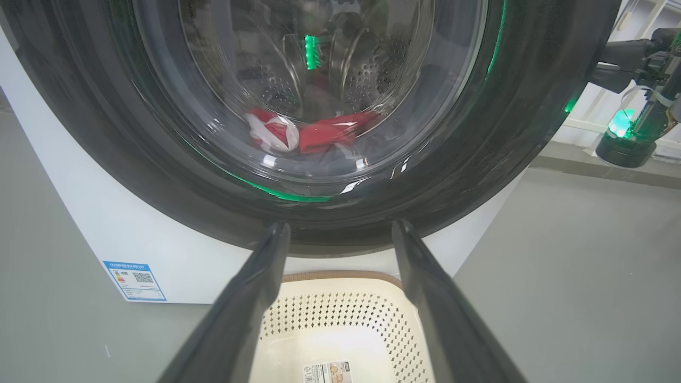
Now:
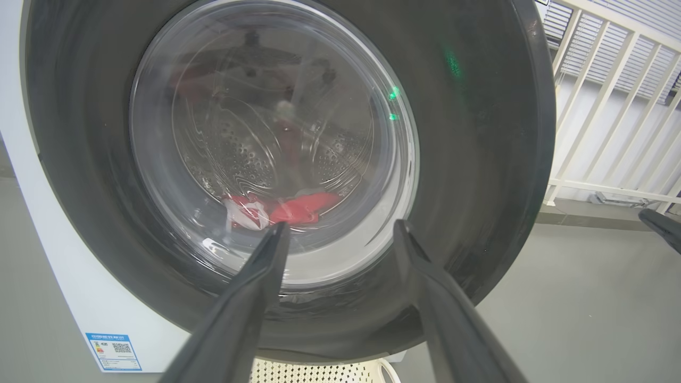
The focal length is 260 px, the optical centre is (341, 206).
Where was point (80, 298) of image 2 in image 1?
[92, 224]
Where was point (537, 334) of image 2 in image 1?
[573, 287]
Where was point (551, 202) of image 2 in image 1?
[593, 151]
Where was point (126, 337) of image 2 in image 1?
[147, 267]
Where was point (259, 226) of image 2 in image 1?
[288, 146]
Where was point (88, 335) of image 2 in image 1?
[106, 263]
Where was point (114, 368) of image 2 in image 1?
[137, 297]
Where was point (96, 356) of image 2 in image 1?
[117, 285]
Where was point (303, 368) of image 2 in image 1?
[331, 305]
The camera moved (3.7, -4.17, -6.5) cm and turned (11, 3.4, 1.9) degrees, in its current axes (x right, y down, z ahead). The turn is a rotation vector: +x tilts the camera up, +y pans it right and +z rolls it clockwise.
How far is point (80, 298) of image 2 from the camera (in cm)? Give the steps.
In image 1: (92, 224)
Lens distortion: too large to triangulate
Estimated depth ≈ 37.8 cm
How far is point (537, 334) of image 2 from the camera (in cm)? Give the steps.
In image 1: (573, 287)
Lens distortion: too large to triangulate
Estimated depth ≈ 75.9 cm
